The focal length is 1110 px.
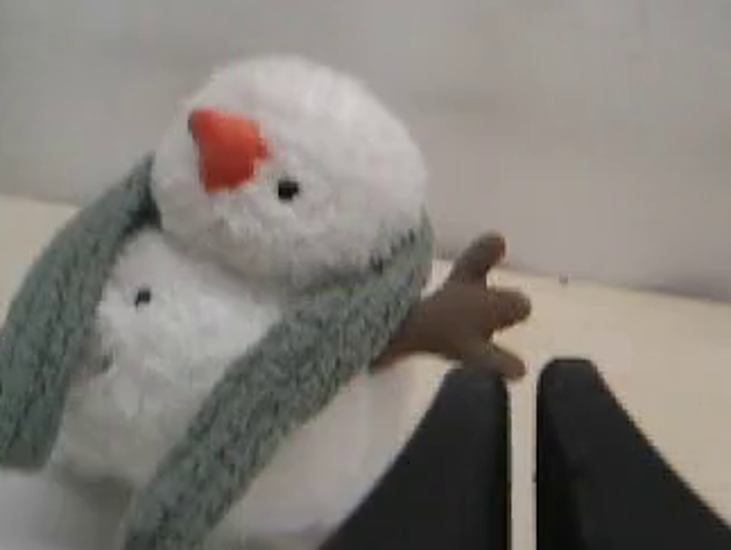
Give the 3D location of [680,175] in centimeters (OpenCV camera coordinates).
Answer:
(21.4, -6.7, 74.1)

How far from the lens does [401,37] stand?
0.711m

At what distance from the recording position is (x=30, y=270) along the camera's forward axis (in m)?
0.435

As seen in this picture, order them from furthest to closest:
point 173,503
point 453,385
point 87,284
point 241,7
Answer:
point 241,7 > point 87,284 > point 173,503 > point 453,385

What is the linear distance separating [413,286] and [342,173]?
5.1 centimetres

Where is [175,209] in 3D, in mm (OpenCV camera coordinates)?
(-72, -25, 435)

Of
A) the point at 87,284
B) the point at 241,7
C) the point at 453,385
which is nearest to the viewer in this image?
the point at 453,385

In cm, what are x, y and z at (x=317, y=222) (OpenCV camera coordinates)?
(-1.8, -1.9, 41.8)

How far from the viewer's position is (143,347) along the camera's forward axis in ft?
1.381

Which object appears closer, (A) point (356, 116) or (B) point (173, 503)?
(B) point (173, 503)

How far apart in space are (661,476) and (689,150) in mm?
679

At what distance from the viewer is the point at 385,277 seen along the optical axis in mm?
424

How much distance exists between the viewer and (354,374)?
411 millimetres

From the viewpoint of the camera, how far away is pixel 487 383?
0.362ft

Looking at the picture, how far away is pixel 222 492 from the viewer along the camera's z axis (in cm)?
38.0

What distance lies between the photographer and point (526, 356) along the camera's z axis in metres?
0.665

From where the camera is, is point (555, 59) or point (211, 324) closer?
point (211, 324)

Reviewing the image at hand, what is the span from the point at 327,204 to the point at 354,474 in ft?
0.350

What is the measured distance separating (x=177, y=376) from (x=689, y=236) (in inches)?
18.00

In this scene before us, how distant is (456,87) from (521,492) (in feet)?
0.962

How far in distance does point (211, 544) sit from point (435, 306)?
130 mm

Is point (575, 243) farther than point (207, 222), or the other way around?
point (575, 243)

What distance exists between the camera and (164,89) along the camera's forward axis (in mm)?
736
